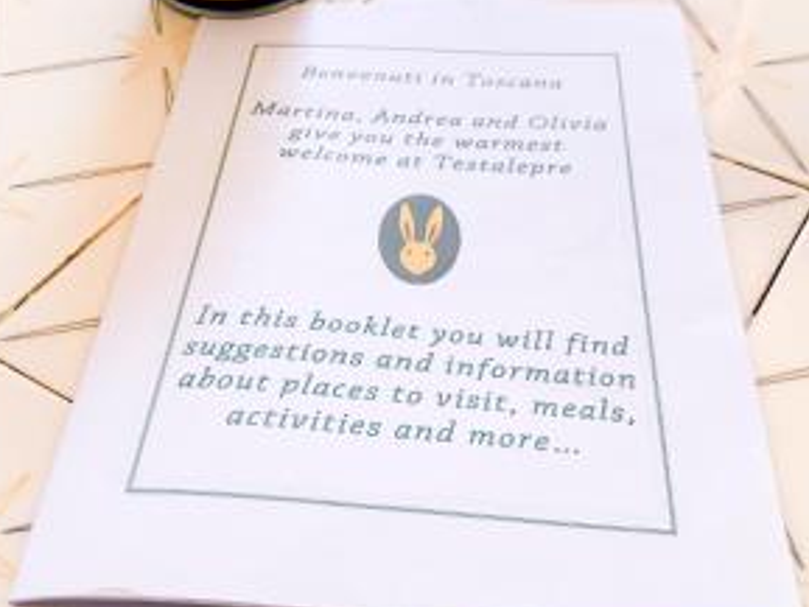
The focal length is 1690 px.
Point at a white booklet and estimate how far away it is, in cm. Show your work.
Position in the image: (424, 345)
Edge pixels: (76, 406), (732, 289)
Apparent size = sqrt((732 - 76)^2 + (406 - 289)^2) = 666 px
Actual size ≈ 15.0 cm
Distance from the camera = focal length * actual size / apparent size = 1690 * 15.0 / 666 = 38.1 cm
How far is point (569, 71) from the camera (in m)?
0.46
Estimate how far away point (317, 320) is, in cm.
38.9
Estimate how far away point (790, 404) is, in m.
0.37
